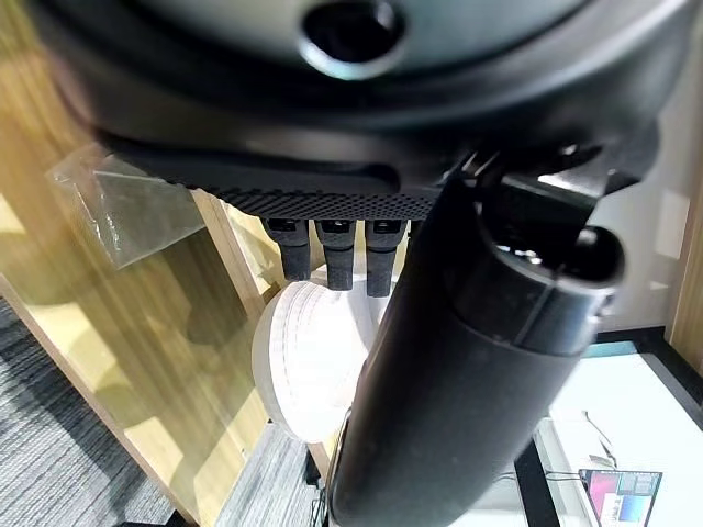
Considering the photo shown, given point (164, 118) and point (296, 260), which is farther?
point (296, 260)

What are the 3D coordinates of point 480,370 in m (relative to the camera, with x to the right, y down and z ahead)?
(0.020, 0.017, 0.060)

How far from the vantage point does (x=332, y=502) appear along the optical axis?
0.104 m

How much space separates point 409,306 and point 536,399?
2.9 cm

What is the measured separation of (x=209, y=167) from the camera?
0.199 ft

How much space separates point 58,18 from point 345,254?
0.122m

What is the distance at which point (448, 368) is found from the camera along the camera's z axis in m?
0.062

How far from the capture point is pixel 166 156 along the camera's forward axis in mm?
58

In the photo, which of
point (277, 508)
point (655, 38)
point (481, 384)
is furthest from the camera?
point (277, 508)

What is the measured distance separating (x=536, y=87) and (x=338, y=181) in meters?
0.035

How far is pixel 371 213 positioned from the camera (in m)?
0.081

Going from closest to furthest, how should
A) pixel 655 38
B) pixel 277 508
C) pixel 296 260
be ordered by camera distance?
pixel 655 38
pixel 296 260
pixel 277 508

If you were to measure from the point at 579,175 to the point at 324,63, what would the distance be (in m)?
0.039

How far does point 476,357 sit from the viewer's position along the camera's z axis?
0.191ft

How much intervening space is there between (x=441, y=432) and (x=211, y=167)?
0.070 metres

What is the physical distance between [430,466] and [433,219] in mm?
57

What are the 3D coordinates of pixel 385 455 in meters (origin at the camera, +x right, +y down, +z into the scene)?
(0.004, 0.042, 0.079)

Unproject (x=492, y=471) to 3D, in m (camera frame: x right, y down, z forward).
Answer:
(0.028, 0.045, 0.077)

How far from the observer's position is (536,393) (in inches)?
2.42

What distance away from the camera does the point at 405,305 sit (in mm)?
64

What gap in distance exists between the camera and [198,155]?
58mm

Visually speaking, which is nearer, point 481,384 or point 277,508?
point 481,384
